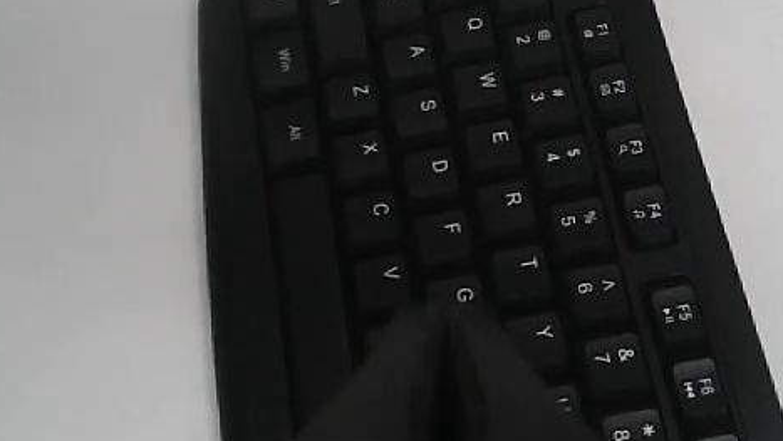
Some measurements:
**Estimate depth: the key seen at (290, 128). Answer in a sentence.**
The scene depth at the key seen at (290, 128) is 24.3 centimeters.

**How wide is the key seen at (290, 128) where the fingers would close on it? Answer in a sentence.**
The real width of the key seen at (290, 128) is roughly 1.7 centimeters.

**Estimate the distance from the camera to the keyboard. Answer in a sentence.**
The range from the camera to the keyboard is 24.4 centimeters.

